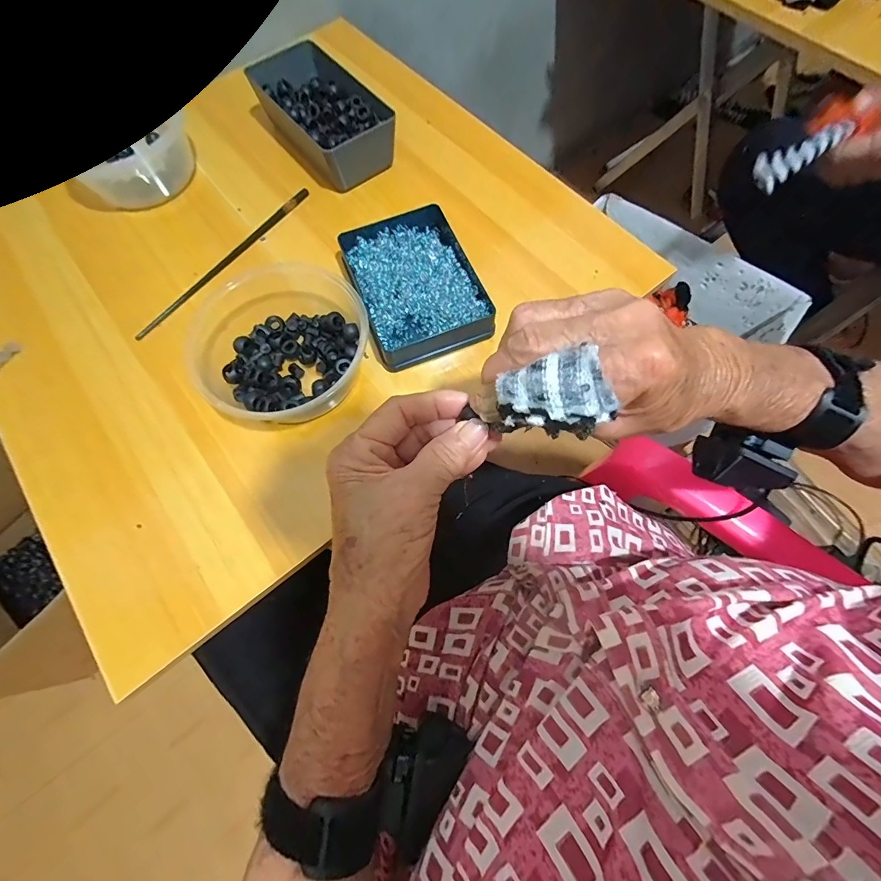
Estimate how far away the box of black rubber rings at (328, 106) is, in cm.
46.7
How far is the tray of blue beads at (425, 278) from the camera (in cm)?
39.4
